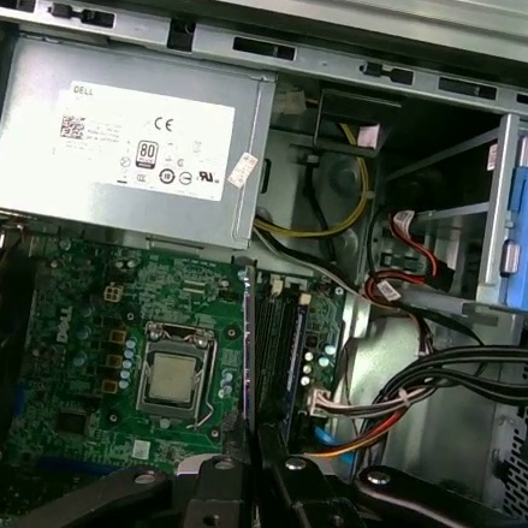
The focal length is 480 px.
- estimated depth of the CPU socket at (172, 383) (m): 0.344
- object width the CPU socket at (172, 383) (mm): 45
